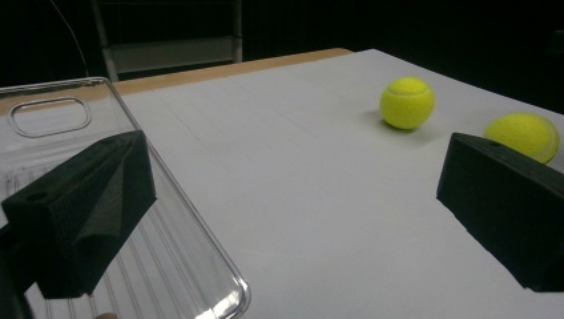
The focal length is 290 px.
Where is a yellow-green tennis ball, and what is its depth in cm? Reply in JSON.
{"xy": [407, 96], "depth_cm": 34.8}
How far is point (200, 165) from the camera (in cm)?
28.9
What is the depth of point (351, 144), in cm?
34.8
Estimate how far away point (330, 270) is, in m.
0.207
